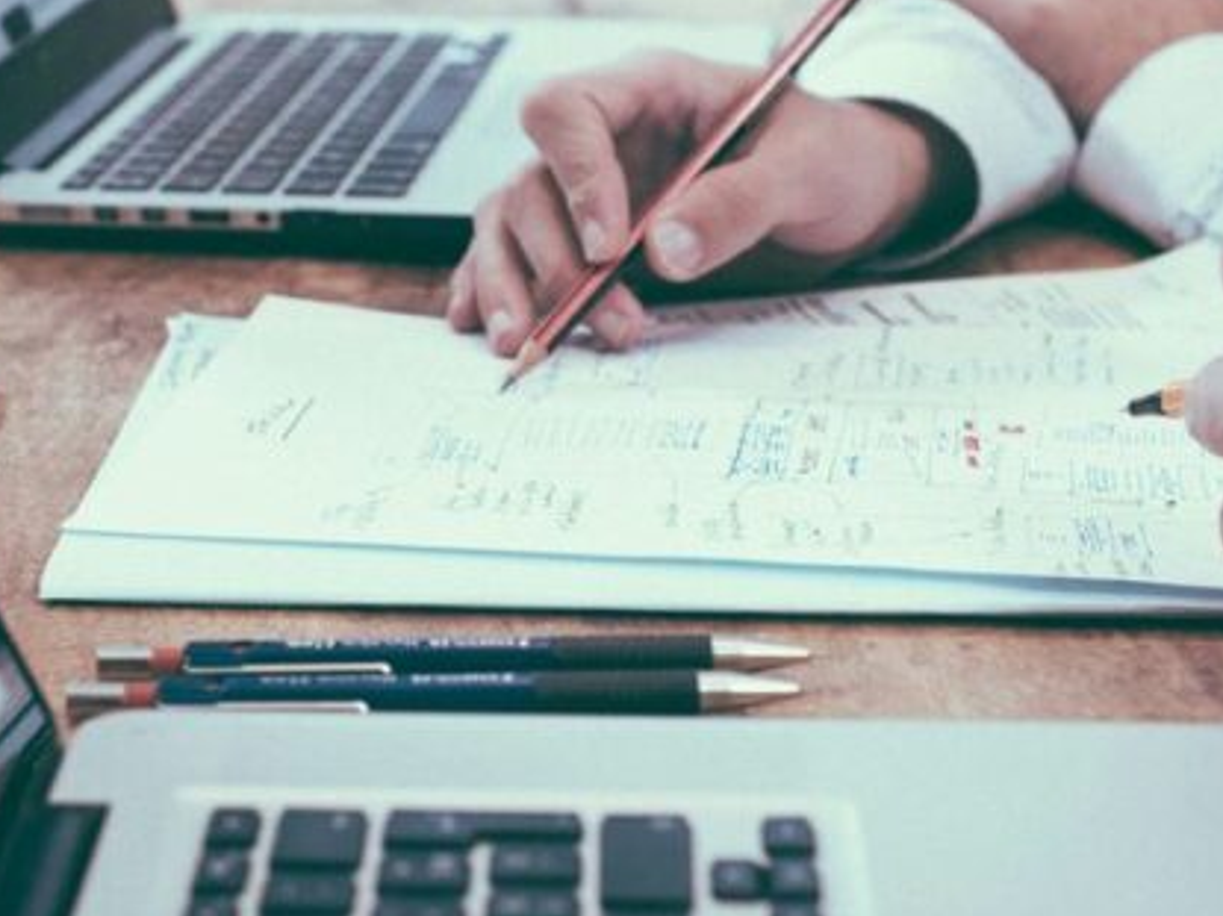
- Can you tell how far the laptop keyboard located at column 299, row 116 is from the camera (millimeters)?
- 811 millimeters
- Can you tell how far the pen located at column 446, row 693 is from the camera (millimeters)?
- 510 millimeters
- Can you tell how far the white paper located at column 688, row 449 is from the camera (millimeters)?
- 599 millimeters
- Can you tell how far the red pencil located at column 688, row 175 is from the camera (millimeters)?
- 679 millimeters
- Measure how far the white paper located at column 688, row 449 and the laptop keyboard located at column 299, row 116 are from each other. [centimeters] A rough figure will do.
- 26 centimeters
